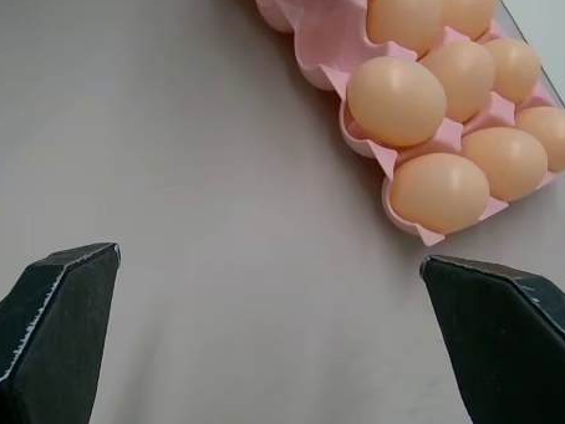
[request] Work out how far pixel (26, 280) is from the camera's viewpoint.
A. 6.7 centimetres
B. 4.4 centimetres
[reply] A.
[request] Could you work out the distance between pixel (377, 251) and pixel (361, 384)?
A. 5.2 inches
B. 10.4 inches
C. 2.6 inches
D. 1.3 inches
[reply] C.
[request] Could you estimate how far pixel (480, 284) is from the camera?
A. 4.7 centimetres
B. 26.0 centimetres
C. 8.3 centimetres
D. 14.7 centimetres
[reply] C.
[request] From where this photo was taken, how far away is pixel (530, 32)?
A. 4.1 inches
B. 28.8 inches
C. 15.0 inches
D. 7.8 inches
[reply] C.
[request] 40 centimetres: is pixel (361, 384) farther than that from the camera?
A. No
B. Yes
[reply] A.
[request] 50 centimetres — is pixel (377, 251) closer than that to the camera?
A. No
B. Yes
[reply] B.
